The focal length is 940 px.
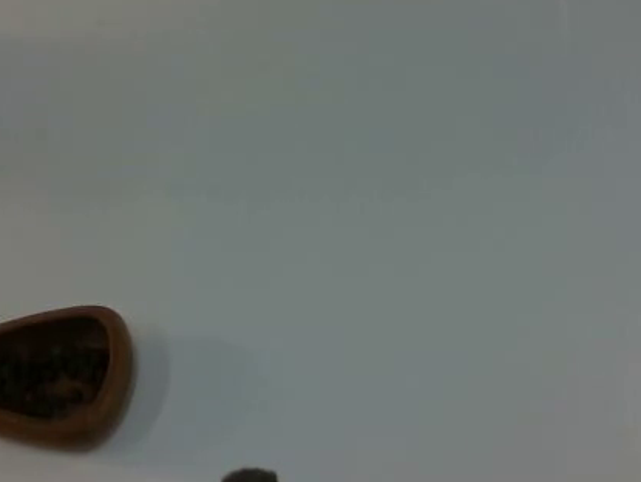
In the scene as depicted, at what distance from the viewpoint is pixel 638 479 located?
0.417m

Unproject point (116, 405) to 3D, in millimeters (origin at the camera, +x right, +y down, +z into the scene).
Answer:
(-95, 77, 436)

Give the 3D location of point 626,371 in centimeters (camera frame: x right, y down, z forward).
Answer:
(14.8, 6.3, 45.6)

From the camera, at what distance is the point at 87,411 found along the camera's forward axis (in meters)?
0.430

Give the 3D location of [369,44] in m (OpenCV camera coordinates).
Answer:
(0.033, -0.133, 0.644)

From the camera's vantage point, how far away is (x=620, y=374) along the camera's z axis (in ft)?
1.493

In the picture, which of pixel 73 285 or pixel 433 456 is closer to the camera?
pixel 433 456

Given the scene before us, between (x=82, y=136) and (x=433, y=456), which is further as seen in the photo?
(x=82, y=136)

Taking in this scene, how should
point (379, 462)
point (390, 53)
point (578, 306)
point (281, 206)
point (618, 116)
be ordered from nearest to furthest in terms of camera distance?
point (379, 462) → point (578, 306) → point (281, 206) → point (618, 116) → point (390, 53)

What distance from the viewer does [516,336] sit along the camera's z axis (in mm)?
473

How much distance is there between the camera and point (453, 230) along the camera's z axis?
0.524 meters

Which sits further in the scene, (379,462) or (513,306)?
(513,306)

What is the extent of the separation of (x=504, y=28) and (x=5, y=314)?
1.233 feet

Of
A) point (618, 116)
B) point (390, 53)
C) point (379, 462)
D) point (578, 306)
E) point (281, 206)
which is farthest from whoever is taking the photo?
point (390, 53)

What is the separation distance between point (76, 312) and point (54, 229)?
89 mm

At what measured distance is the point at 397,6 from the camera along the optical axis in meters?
0.672

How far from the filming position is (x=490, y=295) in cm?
49.1

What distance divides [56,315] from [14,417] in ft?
0.183

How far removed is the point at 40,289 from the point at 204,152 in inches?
5.24

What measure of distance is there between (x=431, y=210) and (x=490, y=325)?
0.086 meters

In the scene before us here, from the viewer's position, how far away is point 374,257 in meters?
0.513

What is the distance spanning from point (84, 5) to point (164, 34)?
0.072m

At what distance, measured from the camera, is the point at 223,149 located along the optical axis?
0.578m
